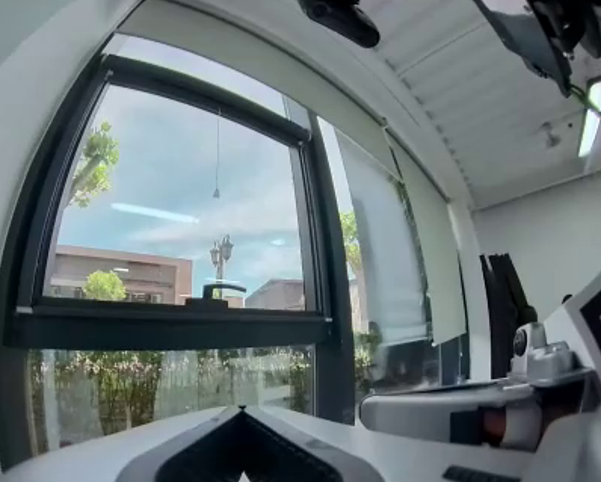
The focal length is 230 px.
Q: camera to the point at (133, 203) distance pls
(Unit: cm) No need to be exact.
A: That's 47 centimeters.
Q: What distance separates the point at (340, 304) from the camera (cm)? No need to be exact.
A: Roughly 77 centimeters.
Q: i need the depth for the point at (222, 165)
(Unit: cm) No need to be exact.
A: Depth: 70 centimeters.
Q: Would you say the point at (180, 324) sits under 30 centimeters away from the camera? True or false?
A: False.
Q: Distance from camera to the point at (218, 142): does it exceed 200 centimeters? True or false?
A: False.
